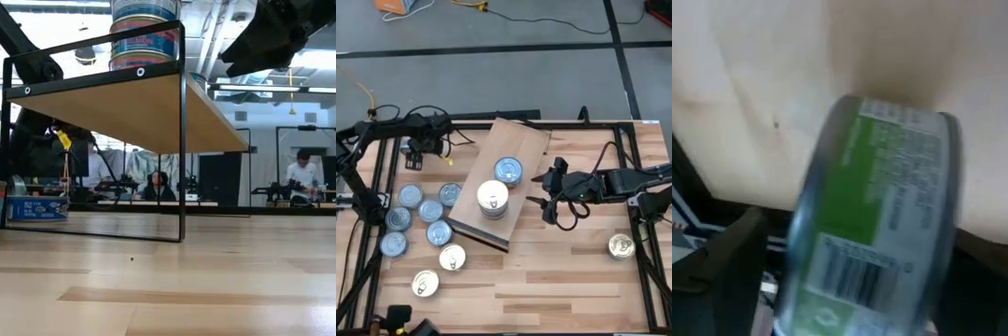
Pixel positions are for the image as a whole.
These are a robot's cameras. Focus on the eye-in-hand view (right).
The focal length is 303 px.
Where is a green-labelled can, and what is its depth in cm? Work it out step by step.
Pixel: (879, 224)
Edge pixels: (795, 213), (953, 240)
Size in pixels = √((953 - 795)² + (240 - 213)²) = 160 px
True size ≈ 3.7 cm
Distance from the camera = focal length · true size / size in pixels = 303 · 3.7 / 160 = 7.0 cm
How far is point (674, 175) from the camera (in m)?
0.188
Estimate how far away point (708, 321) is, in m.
0.058
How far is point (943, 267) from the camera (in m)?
0.067
